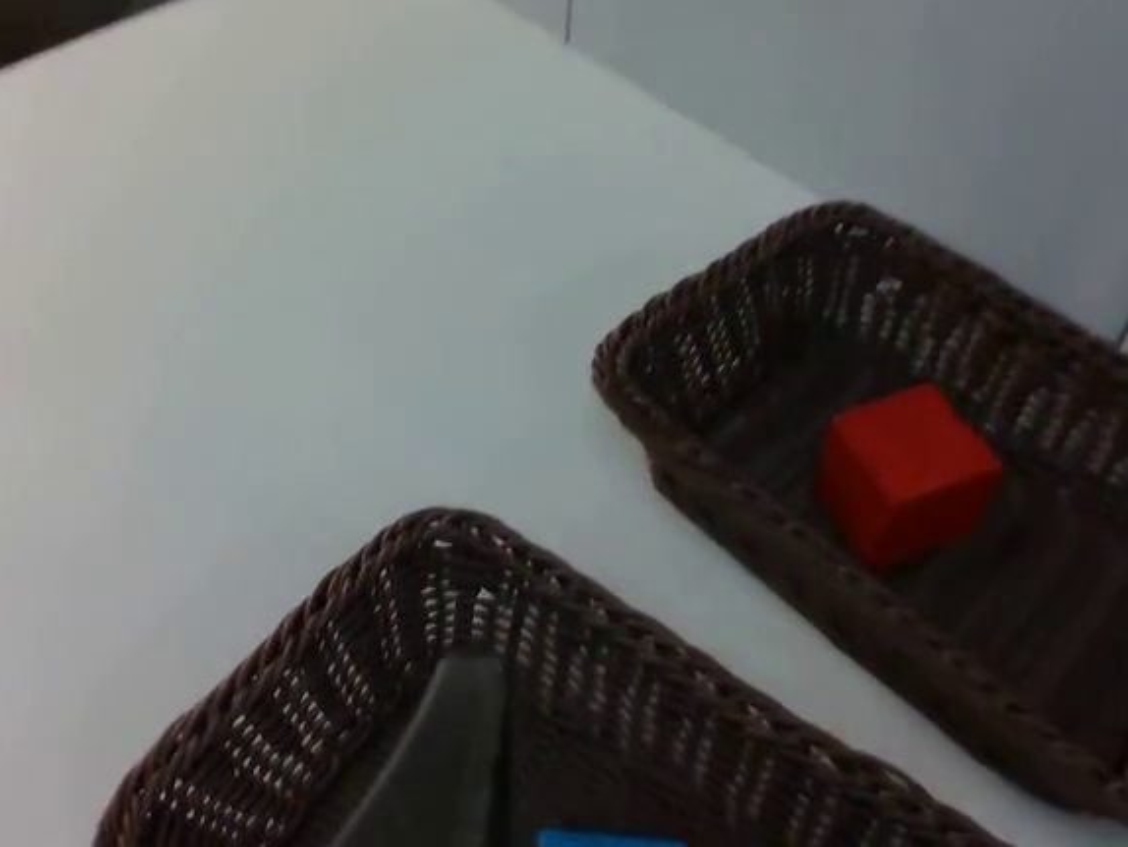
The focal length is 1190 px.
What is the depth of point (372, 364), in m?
0.62
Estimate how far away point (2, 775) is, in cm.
46.8
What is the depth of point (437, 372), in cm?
61.3
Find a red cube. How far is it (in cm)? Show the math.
Pixel: (906, 478)
Edge pixels: (854, 408), (954, 539)
Apparent size = √((954 - 854)² + (539 - 408)²) = 165 px
True size ≈ 7.2 cm
Distance from the camera = focal length · true size / apparent size = 1190 · 7.2 / 165 = 51.9 cm
